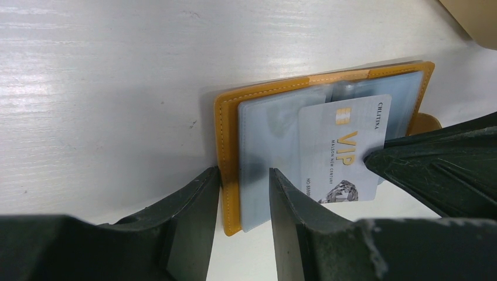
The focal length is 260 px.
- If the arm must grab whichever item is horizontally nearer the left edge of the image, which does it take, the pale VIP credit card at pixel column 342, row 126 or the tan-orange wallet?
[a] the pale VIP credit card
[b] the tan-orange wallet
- b
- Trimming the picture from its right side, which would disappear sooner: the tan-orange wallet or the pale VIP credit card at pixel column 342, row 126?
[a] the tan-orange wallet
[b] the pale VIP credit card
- b
